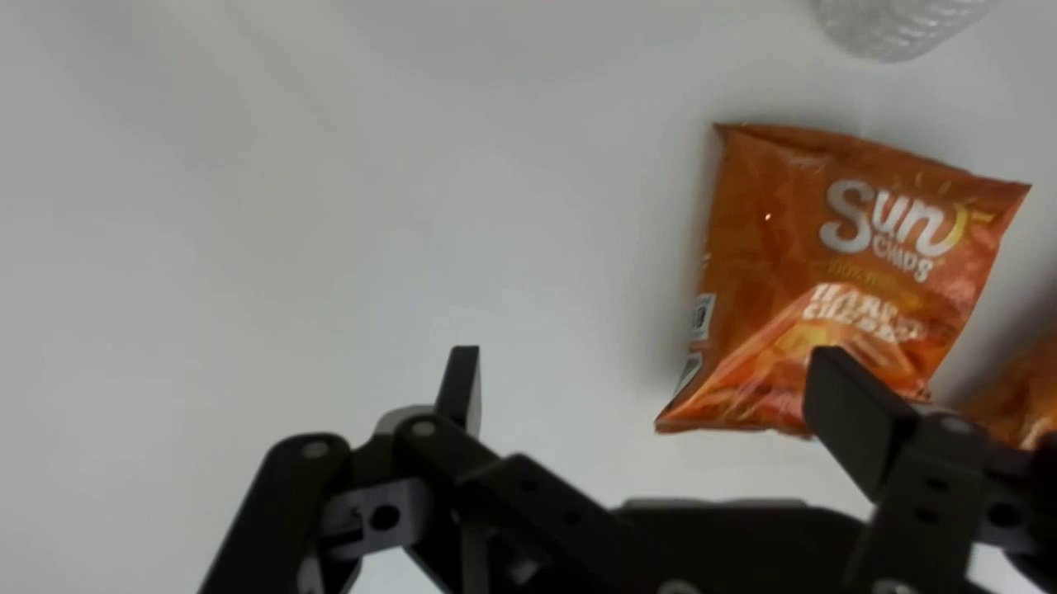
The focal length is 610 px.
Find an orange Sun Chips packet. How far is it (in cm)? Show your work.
Pixel: (856, 229)
Opposite edges: (701, 272), (962, 327)
Apparent size = sqrt((962 - 701)**2 + (327 - 272)**2) = 267 px
Real size ~ 11.8 cm
Depth = focal length * real size / apparent size = 610 * 11.8 / 267 = 27.0 cm
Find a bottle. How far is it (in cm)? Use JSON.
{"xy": [886, 30], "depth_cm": 26.4}
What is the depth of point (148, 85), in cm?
29.0
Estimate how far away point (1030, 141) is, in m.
0.30
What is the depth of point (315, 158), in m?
0.29
